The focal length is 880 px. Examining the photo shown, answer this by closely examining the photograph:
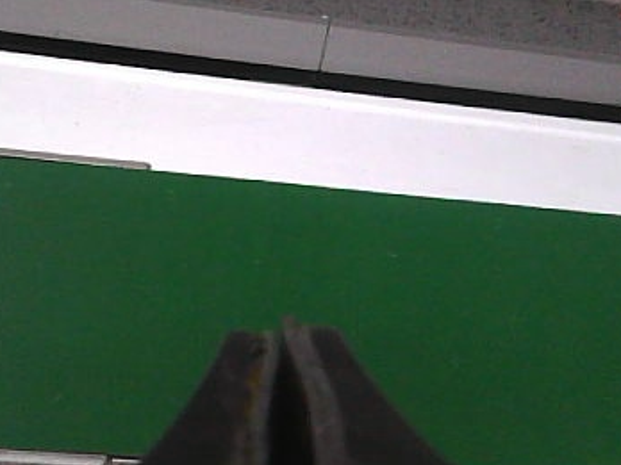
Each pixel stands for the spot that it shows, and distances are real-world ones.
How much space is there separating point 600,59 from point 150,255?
368 mm

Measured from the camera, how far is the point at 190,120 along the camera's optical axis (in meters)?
0.559

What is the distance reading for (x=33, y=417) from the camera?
0.314 metres

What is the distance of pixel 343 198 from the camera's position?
0.426 metres

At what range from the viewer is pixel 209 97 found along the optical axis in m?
0.581

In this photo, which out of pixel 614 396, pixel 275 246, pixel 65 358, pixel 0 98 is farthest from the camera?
pixel 0 98

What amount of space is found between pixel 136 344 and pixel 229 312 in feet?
0.135

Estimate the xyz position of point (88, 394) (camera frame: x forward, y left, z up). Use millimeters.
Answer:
(325, 82, -60)

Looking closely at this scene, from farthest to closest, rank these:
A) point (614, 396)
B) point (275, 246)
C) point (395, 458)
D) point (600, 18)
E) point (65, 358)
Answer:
point (600, 18), point (275, 246), point (614, 396), point (65, 358), point (395, 458)

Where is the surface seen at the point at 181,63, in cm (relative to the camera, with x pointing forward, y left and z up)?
(59.8, 8.9, 11.7)

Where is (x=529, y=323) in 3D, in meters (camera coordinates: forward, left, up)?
(0.389, -0.095, -0.039)

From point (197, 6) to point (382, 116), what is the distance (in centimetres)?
14.5

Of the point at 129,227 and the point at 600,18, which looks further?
the point at 600,18

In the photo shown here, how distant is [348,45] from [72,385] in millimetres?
342

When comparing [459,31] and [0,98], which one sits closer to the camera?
[0,98]

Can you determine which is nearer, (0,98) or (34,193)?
(34,193)

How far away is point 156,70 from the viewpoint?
591 millimetres

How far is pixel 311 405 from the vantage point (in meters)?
0.091

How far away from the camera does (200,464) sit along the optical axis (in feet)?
0.261

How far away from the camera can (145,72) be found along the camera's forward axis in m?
0.587

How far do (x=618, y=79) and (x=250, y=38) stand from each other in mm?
255

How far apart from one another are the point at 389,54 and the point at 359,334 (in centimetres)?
28.2

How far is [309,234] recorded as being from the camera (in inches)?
15.93
